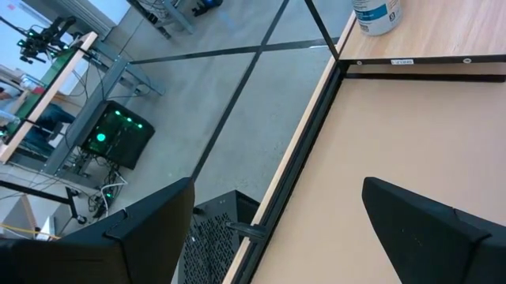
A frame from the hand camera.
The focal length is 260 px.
so is the can at (378, 13) left of the tool tip or what
(Y/N) N
Suppose you drive the end effector forward by 60 cm. Would you still come up short of the can at (378, 13)? (Y/N) N
For alignment with the can at (378, 13), how much vertical motion in the tool frame does the gripper need? 10.9 cm up
